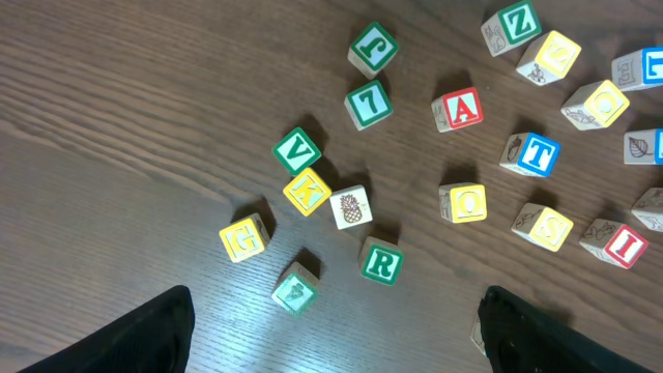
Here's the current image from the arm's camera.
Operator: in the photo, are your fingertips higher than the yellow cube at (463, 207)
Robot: No
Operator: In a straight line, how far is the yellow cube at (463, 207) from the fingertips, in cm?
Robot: About 21.9 centimetres
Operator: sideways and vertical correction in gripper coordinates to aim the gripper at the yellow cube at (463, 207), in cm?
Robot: 11.0 centimetres right; 6.9 centimetres down
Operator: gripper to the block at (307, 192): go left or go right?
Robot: Left
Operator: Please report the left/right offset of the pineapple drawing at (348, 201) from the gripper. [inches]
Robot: 0.5 inches right
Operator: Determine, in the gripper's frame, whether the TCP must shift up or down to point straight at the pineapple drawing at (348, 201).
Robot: Down
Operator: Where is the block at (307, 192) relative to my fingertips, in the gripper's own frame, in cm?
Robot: 2.1 centimetres left; 5.5 centimetres down; 17.8 centimetres forward
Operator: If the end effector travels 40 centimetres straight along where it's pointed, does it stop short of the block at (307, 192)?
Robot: No
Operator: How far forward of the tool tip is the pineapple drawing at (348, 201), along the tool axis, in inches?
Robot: About 6.9 inches
